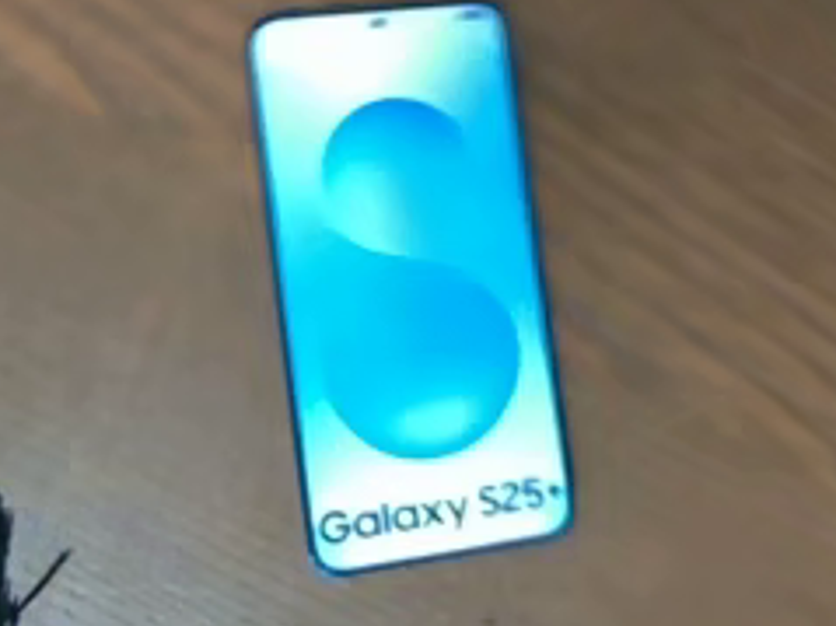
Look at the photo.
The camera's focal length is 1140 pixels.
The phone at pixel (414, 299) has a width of 7.3 cm.
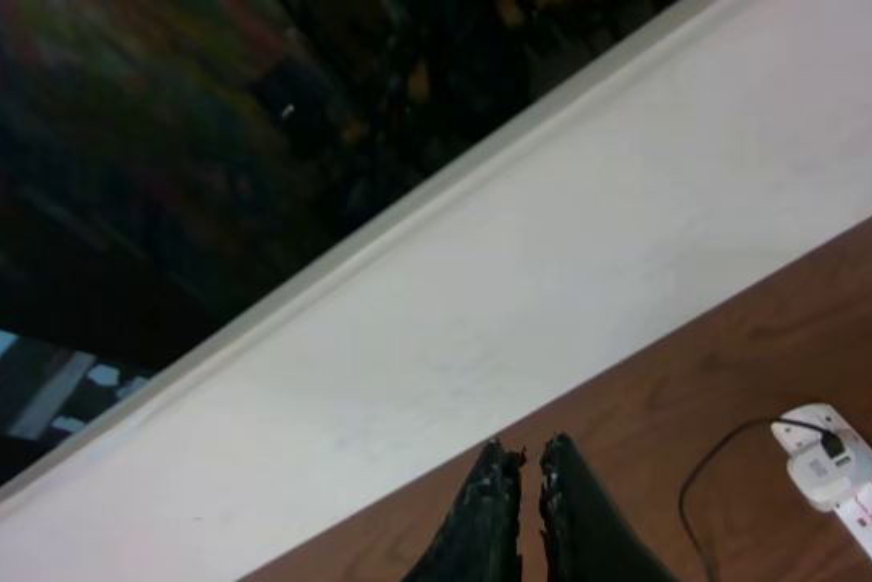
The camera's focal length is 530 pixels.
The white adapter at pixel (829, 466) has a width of 7.2 cm.
